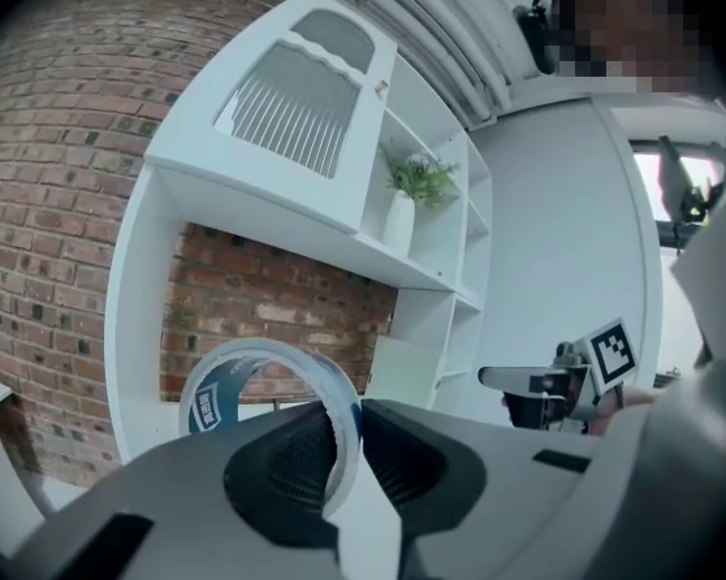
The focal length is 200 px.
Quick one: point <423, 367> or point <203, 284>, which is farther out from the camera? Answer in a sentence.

Point <423, 367> is the farther one.

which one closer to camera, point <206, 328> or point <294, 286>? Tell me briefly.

Point <206, 328>.

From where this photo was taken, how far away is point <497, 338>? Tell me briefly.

Around 0.982 m.

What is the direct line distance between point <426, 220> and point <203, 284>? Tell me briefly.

approx 0.745 m

